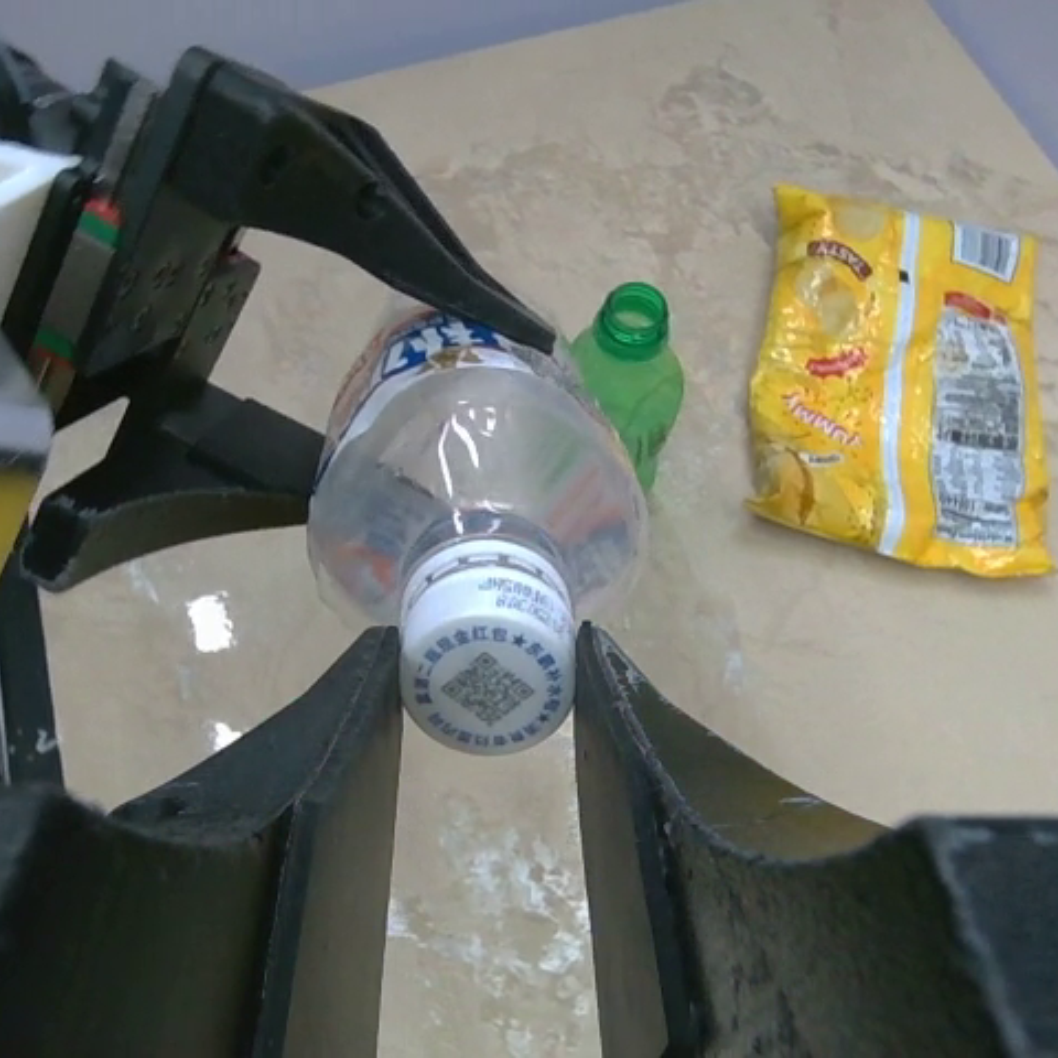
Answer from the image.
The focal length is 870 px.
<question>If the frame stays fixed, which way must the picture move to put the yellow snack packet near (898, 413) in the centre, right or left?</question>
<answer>Left.</answer>
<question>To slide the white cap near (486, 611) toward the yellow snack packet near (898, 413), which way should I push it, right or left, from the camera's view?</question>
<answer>Right.</answer>
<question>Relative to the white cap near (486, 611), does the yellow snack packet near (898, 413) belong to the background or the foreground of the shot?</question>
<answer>The background.</answer>
